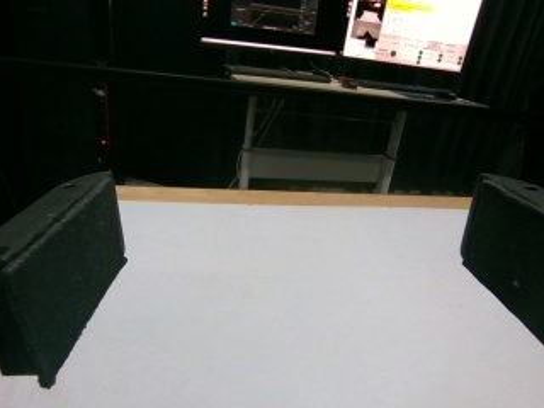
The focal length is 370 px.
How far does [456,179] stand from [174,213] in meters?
2.655

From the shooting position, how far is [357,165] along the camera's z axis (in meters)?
2.087

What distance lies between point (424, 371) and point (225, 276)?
0.171 metres

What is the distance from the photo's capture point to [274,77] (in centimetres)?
148.2

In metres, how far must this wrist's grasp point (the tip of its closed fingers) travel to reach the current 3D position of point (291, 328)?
0.187

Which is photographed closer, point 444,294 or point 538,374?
point 538,374

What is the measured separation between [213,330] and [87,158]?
1.371 m

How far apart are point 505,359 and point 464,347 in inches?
1.10

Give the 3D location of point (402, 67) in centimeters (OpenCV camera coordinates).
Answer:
(62.5, -66.0, 178.3)

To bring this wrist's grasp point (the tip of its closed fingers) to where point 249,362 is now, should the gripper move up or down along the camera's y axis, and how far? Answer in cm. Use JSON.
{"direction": "down", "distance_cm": 10.2}

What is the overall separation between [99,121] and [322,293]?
1.476 metres

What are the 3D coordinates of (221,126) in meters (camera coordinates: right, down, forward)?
(-0.273, -0.419, 1.998)

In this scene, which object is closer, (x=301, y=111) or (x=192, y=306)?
(x=192, y=306)

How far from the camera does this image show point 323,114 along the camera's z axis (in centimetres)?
225.6

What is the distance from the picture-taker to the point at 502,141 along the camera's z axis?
2616 mm

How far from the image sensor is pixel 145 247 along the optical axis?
1.165ft

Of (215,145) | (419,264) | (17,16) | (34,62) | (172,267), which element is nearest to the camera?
(172,267)

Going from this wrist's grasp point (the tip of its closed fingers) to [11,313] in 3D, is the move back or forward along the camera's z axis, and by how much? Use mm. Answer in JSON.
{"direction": "back", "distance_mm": 42}

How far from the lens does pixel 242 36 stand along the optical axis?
158.9 cm

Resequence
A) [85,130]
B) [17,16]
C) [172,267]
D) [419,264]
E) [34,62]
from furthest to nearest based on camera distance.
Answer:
[85,130] > [17,16] > [34,62] > [419,264] > [172,267]

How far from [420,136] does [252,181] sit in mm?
1256

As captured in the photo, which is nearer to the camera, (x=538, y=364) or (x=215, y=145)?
(x=538, y=364)

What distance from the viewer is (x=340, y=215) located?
49.0 cm

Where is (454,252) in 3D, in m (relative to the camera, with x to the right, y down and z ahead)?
(0.210, 0.056, 0.426)

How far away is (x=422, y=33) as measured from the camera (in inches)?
67.53

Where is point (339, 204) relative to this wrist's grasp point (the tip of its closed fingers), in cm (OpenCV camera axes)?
(8.9, -0.1, 42.5)

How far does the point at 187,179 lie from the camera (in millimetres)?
2062
